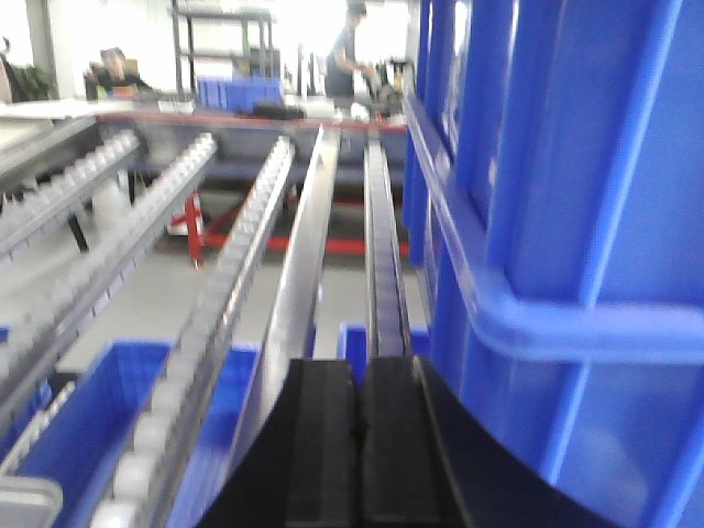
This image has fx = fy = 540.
If you measured straight from the point at 410,361 to the point at 352,165 with a ruler, what would you get in millimeters? No need to be exact. Write numbers in words. eight hundred seventy-five millimetres
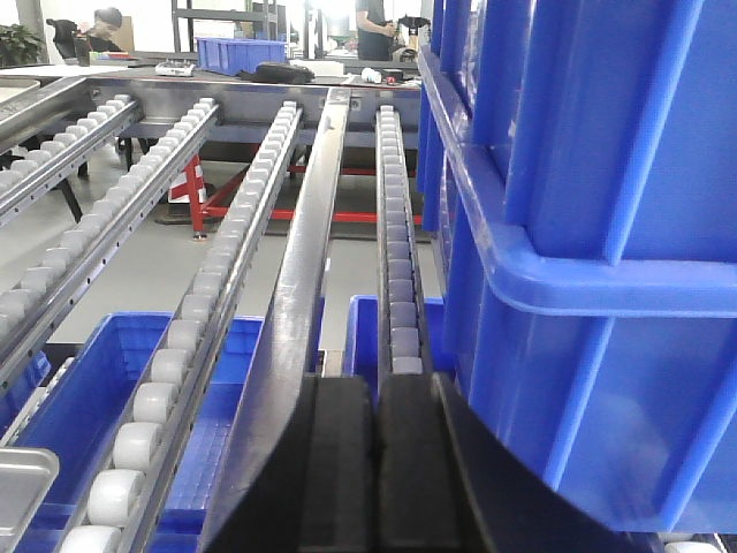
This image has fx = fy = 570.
If you measured straight from the point at 134,332 to the point at 503,274 with a ruler, what would you get in millimeters? No need to be exact. Write numbers in words. one thousand two hundred thirty-seven millimetres
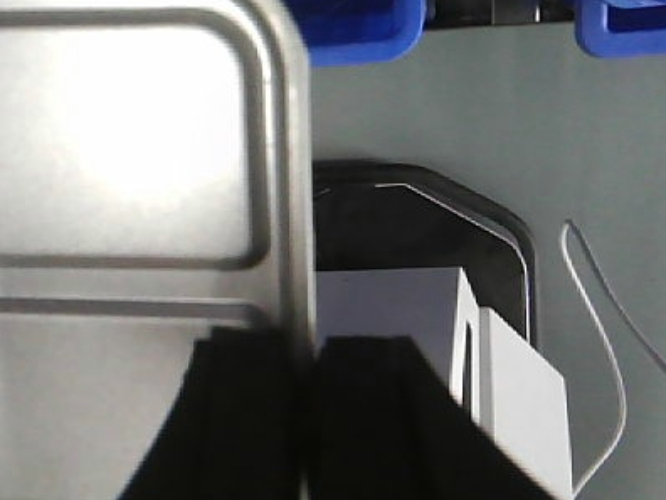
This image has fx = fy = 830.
If you measured straight from the point at 274,9 to the point at 274,463 with a ruler, what would you get in millimeters? No need to be exact. Write numbers in words. fifty-nine millimetres
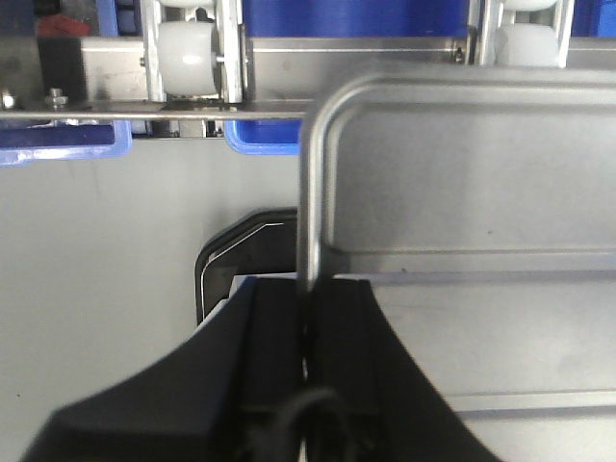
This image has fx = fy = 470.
If you measured straight from the point at 47,269 to the point at 150,90 with a ruler, what would you get in millimeters? No need to be exact. Write numbers in words. eight hundred ninety-four millimetres
